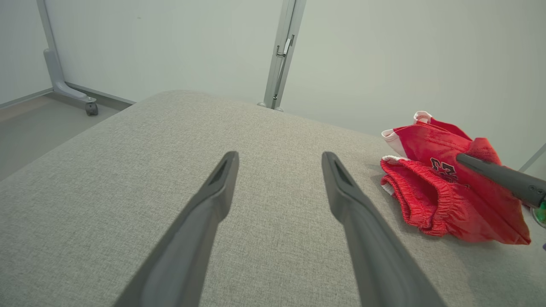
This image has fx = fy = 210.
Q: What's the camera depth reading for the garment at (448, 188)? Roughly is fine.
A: Approximately 232 millimeters.
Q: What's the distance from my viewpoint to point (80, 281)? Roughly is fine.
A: I'd say 159 millimeters.
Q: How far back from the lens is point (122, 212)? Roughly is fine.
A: I'd estimate 209 millimeters.
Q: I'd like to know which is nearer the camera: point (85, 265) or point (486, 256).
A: It looks like point (85, 265) is nearer.
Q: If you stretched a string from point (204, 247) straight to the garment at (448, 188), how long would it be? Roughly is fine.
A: ~279 millimeters
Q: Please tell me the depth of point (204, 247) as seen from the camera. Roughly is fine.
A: Its depth is about 66 millimeters.
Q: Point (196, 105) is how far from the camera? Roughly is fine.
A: Maybe 425 millimeters.
